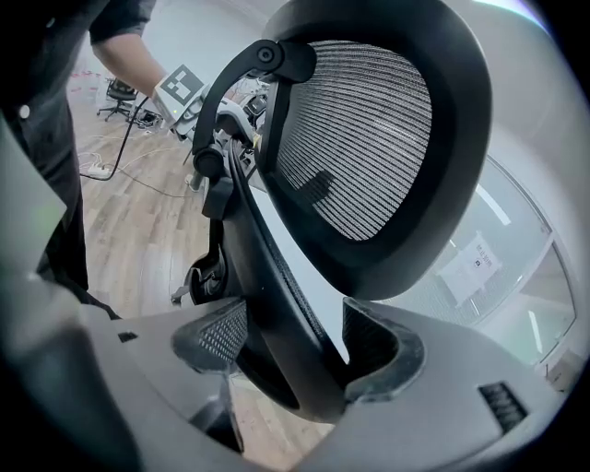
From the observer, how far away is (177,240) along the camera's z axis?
2.704ft

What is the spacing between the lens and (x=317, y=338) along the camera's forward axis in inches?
3.32

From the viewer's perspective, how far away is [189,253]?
2.741 feet

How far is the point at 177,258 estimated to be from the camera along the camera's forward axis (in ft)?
2.478

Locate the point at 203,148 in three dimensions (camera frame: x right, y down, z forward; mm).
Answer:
(-113, -102, 134)

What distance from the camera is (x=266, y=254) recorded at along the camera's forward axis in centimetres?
10.9

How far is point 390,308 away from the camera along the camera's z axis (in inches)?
2.98

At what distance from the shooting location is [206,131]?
13.0 cm

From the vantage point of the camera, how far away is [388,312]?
0.236 feet

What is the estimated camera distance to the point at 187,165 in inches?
51.52
